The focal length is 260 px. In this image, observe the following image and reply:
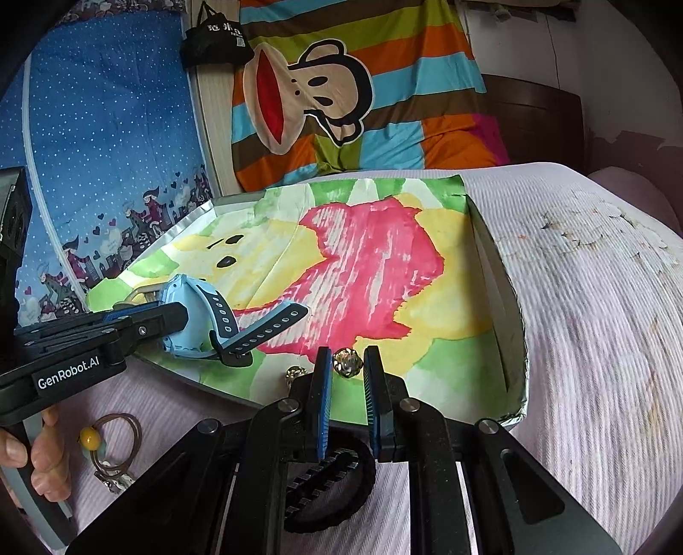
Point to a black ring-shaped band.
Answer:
(328, 490)

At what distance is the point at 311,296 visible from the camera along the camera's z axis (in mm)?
199

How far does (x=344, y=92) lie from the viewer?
1.054 meters

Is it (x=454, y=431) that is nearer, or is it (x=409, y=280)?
(x=454, y=431)

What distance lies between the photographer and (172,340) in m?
0.136

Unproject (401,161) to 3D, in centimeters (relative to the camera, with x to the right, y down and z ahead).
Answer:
(23.6, -51.4, 96.1)

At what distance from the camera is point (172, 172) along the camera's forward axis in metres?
0.787

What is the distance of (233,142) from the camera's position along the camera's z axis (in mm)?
1120

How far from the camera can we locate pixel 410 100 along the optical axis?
0.962 m

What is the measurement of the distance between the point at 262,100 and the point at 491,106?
1161mm

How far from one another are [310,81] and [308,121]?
28.3 centimetres

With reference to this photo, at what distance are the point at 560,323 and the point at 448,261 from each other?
0.105 m

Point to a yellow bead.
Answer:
(89, 438)

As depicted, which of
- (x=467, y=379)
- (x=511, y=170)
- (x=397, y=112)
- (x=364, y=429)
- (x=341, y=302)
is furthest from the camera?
(x=397, y=112)

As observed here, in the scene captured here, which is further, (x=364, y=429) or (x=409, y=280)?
(x=409, y=280)

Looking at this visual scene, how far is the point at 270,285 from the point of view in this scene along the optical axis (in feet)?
0.712

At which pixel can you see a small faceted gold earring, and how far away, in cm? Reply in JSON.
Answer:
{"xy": [348, 362], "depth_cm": 13.3}

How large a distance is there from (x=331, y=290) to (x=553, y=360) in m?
0.166

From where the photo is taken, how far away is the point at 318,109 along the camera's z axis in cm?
104.9

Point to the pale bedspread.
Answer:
(576, 299)

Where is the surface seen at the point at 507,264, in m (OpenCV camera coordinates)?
(0.142, -0.020, 0.193)
